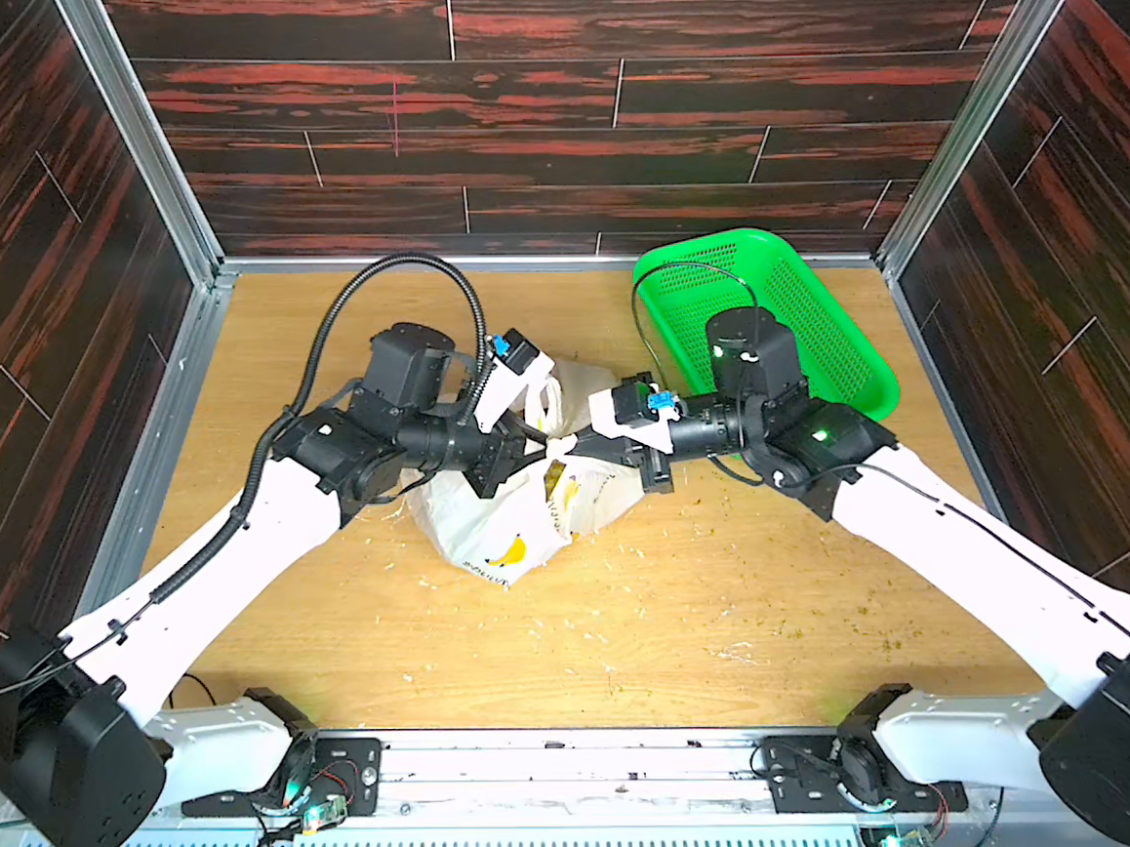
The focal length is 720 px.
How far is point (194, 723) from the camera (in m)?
0.540
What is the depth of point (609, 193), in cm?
115.1
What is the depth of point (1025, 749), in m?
0.487
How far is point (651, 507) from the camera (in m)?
0.943
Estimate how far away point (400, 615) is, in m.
0.865
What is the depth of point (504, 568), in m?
0.775
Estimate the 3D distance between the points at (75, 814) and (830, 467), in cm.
52.4
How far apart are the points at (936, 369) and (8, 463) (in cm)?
128.5
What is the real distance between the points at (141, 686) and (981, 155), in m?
1.175
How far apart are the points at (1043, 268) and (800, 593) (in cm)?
50.7
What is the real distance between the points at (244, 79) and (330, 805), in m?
0.883
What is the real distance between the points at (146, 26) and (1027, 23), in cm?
112.0
